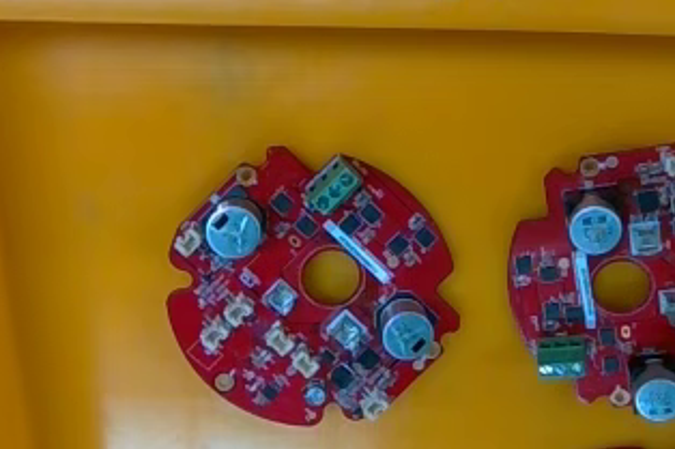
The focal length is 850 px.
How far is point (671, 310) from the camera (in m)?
0.273
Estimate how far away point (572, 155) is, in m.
0.270
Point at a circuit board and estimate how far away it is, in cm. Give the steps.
Pixel: (246, 314)
Edge pixels: (212, 193), (407, 387)
Apparent span = √((407 - 212)² + (387 - 193)²) = 275 px
Physical span ≈ 9.1 cm
Depth = focal length · physical span / apparent span = 850 · 9.1 / 275 = 28.1 cm
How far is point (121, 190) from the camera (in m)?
0.271
